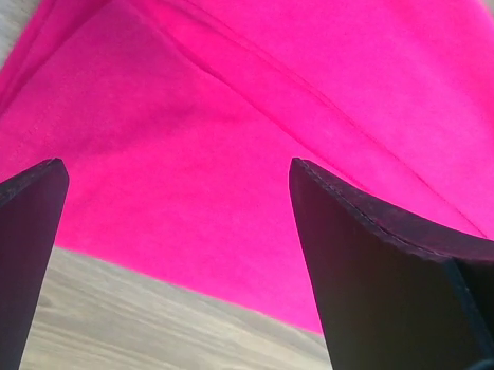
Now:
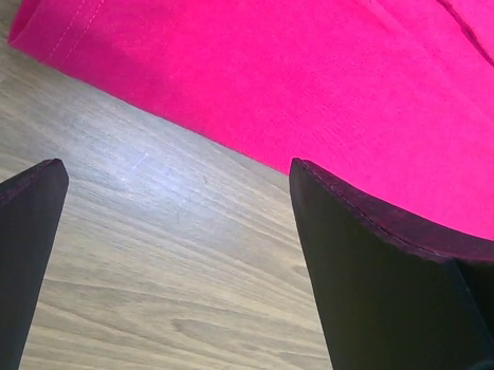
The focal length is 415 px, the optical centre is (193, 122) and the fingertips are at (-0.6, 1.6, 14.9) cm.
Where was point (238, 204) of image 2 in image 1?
[167, 317]
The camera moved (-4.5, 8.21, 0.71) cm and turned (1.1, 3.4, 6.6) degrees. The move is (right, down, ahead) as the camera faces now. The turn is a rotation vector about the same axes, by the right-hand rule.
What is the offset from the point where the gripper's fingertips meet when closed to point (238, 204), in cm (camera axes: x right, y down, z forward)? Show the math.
In image 1: (167, 317)
Lens distortion: small
Corrected for the turn = (167, 317) rotated by (-1.1, -3.4, -6.6) degrees = (165, 331)
Shift in y = 331 - 204 = 127 px
Pixels from centre = 331 - 122 = 209 px
Depth = (focal length × move down - pixels from centre × move ahead) / shift = (415 × 8.21 - 209 × 0.71) / 127 = (3407.15 - 148.39) / 127 = 3258.76 / 127 = 25.7 cm
Right of the camera = (x - centre x) × depth / focal length = (238 - 193) × 25.7 / 415 = 2.8 cm
Down from the camera = (y - centre y) × depth / focal length = (204 - 122) × 25.7 / 415 = 5.1 cm
Offset = (right, down, depth) - fingertips = (2.8, 5.1, 25.7) - (-0.6, 1.6, 14.9) = (3.4, 3.5, 10.8) cm
Between the fingers? no
